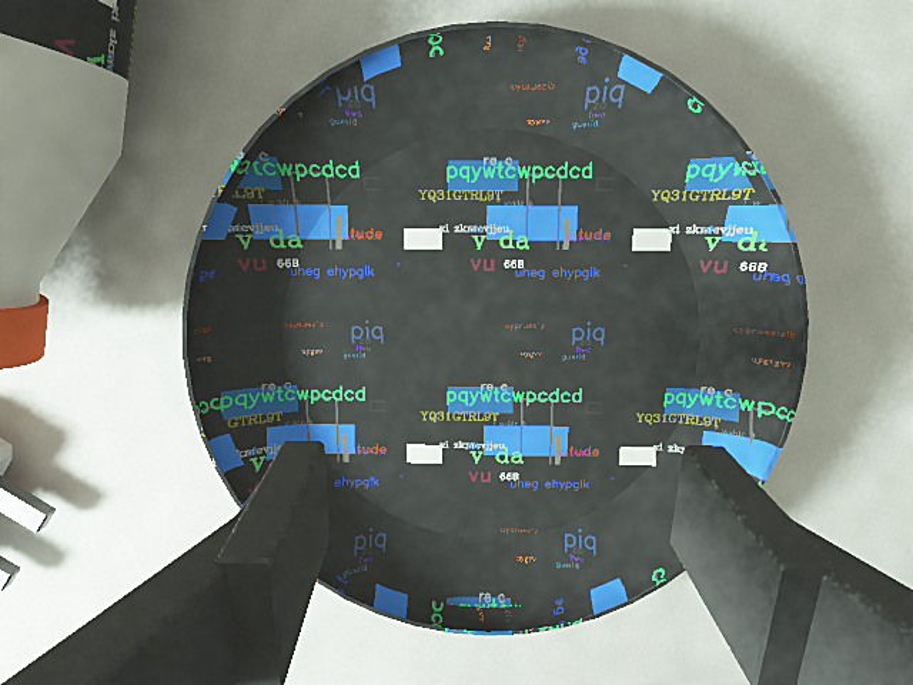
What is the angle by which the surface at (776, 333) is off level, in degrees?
44 degrees
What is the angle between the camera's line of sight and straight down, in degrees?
11 degrees
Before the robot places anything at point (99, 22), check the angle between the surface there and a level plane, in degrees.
81 degrees
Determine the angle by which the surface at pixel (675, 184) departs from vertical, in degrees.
66 degrees
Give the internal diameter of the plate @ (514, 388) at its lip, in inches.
6 inches
